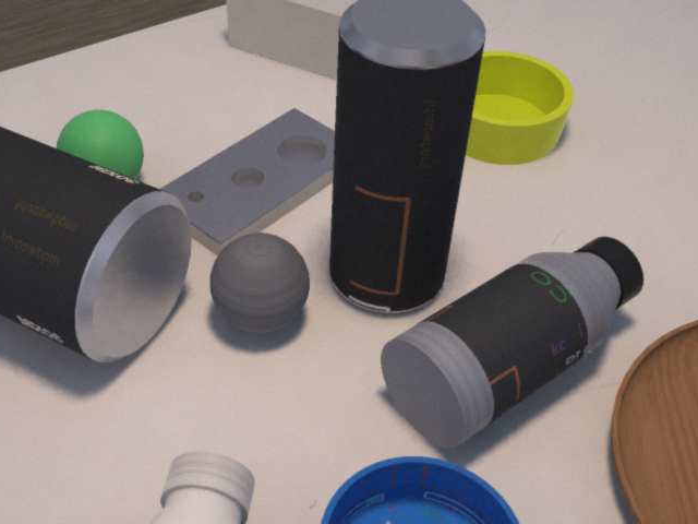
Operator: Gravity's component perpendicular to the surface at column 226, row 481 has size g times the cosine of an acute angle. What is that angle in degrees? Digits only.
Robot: 30
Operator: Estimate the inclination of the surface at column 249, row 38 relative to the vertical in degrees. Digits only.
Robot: 0
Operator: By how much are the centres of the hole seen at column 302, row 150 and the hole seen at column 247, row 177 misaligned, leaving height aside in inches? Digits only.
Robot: 1.4
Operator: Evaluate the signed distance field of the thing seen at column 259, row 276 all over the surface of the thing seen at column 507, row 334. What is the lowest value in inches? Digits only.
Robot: 1.7
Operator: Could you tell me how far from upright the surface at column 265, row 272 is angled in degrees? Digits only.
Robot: 56
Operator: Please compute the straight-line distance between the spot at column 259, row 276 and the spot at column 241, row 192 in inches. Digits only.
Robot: 3.6
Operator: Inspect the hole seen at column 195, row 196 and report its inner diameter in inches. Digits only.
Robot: 0.3
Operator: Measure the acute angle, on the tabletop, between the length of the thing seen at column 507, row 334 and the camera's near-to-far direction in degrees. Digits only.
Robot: 48
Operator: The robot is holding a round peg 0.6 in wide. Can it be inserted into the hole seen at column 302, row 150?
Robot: Yes.
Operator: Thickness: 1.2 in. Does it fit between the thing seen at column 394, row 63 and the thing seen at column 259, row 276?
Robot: No.
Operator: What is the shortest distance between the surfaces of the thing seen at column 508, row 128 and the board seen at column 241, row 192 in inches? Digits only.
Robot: 1.9
